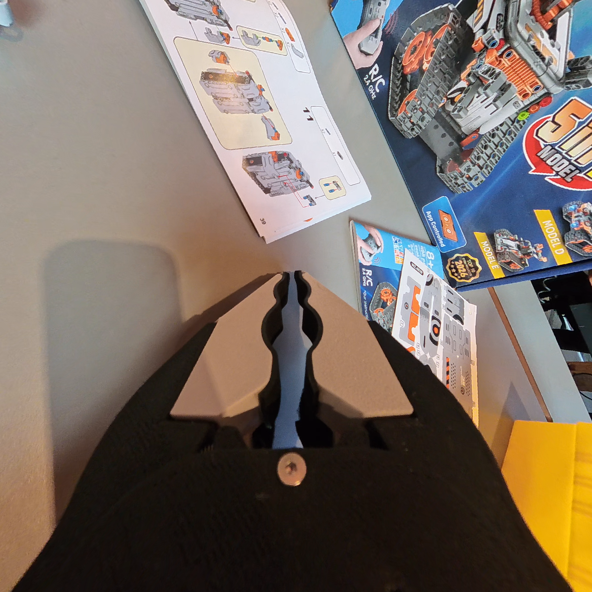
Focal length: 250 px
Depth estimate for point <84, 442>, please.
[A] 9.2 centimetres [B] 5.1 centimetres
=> A
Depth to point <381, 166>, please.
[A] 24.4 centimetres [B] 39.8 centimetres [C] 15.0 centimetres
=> A
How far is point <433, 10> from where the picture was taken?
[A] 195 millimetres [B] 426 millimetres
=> A
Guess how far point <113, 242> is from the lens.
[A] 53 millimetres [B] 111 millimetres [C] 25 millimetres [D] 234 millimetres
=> B
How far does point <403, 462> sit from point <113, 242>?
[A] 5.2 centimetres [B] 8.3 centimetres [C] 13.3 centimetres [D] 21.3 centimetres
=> C
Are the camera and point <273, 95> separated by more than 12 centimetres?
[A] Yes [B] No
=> A
